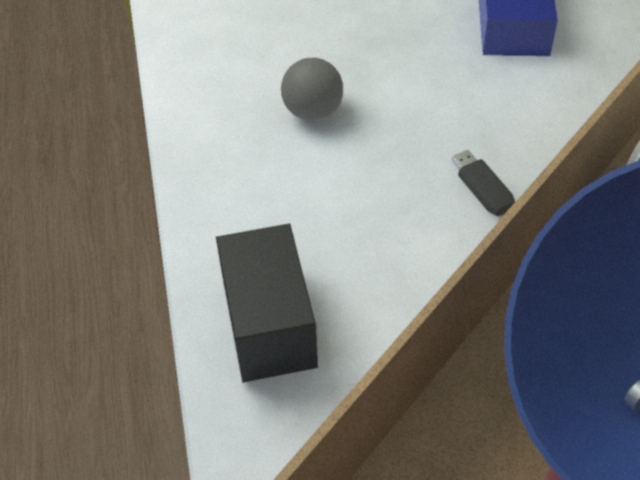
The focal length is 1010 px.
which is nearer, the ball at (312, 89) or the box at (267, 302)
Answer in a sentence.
That's the box.

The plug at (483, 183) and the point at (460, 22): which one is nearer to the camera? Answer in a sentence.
It looks like the plug at (483, 183) is nearer.

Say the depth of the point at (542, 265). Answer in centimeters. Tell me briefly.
Estimated at 45.4 centimeters.

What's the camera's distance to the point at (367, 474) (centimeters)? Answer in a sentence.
I'd say 48.9 centimeters.

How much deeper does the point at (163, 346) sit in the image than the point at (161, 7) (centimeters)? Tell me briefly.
78.0 centimeters farther.

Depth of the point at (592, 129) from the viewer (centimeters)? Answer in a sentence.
The camera is 53.5 centimeters from the point at (592, 129).

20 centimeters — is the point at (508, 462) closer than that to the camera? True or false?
False

